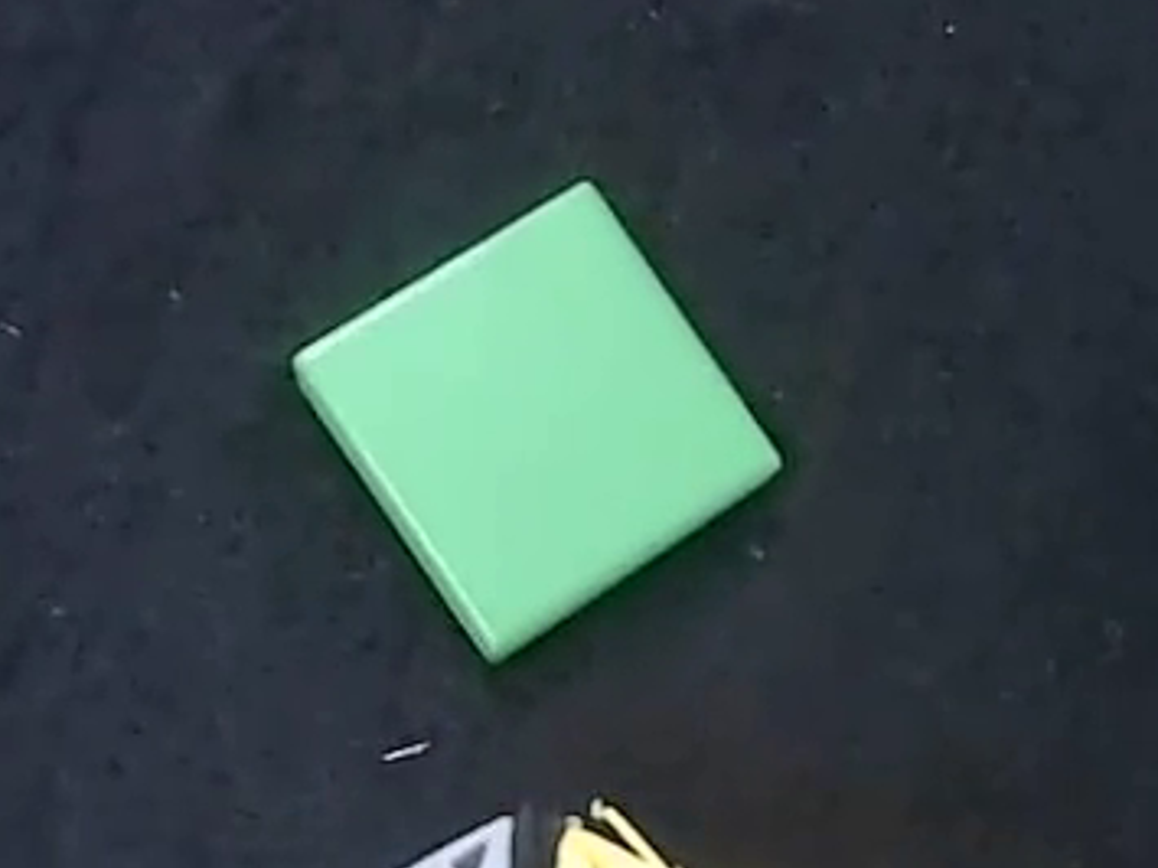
Q: Hey, how wide's the green square seen at <539, 422>?
A: Roughly 3.5 centimeters.
Q: Give the depth of the green square seen at <539, 422> relative to the camera.
A: Roughly 14.4 centimeters.
